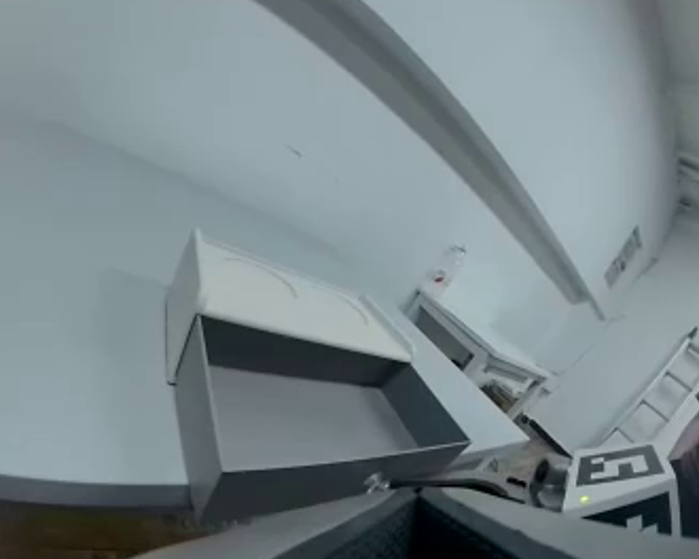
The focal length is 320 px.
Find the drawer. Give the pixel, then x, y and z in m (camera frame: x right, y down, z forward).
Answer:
[310,418], at (-0.039, 0.122, 0.271)

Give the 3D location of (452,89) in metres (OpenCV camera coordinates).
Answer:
(0.335, -0.698, 1.064)

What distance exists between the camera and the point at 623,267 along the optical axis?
7.099 ft

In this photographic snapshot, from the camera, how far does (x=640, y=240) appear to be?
2079 millimetres

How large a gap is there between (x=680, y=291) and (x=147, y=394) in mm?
3669

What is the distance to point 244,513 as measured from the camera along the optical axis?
0.523 ft

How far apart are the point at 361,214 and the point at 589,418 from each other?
2.921 meters

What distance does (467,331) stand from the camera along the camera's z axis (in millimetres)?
1298

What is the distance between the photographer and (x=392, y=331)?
387 mm

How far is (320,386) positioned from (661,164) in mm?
2953

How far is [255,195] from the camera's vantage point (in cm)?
112.9

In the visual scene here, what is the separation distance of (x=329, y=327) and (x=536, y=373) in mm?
1600

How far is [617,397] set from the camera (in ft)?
7.160

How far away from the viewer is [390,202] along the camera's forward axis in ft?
4.380

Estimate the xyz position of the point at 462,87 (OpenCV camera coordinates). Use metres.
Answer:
(0.377, -0.720, 1.072)

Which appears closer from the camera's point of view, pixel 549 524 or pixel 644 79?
pixel 549 524

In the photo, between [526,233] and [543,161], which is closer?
[543,161]

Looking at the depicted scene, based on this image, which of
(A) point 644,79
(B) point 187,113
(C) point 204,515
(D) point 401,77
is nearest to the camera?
(C) point 204,515
